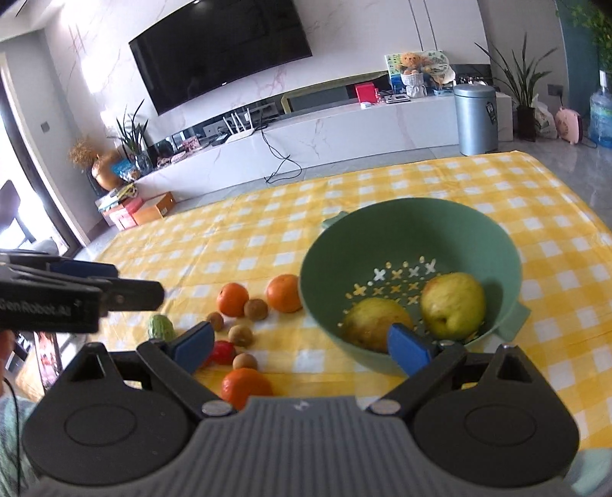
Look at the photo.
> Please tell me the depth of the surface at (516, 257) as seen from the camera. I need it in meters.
0.192
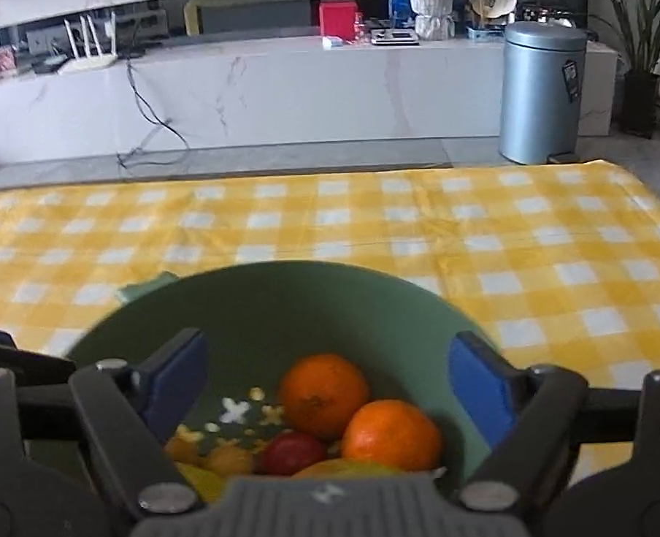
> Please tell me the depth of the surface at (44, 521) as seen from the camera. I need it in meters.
0.051
